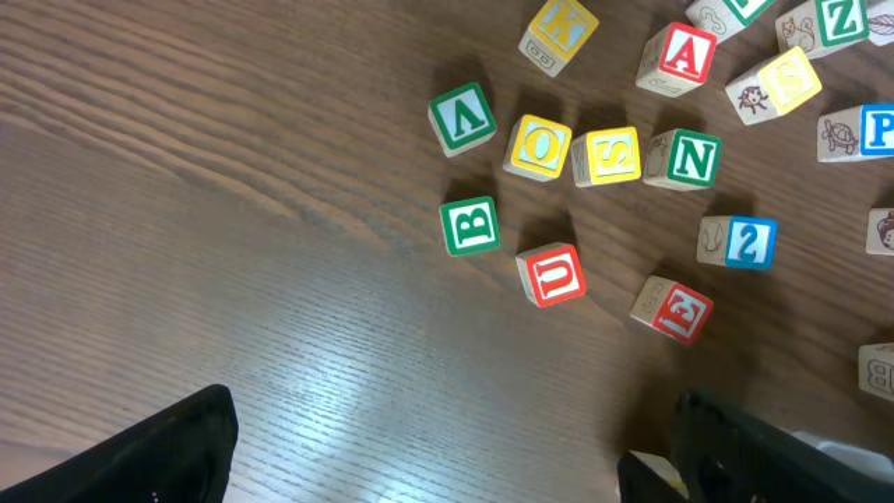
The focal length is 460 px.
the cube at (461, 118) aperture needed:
3.3 centimeters
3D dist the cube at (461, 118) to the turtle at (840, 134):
23.8 centimeters
